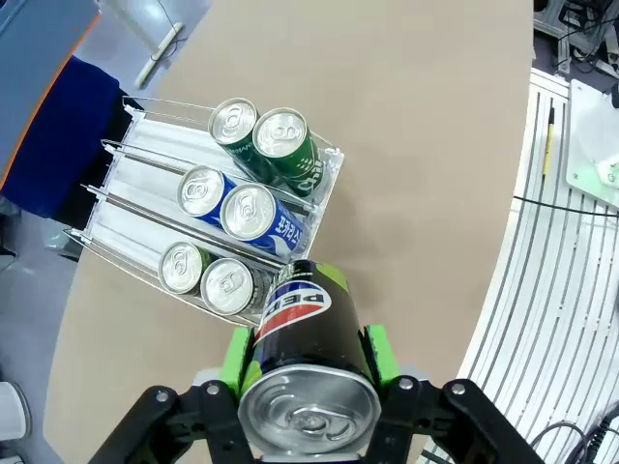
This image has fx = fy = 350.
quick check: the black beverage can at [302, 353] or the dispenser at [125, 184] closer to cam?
The black beverage can.
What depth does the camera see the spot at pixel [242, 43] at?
52.5 cm.
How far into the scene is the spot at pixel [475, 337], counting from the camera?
48.0 cm.
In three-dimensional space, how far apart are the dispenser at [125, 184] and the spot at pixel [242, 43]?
30.7 cm.
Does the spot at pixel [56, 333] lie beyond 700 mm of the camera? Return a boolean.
True
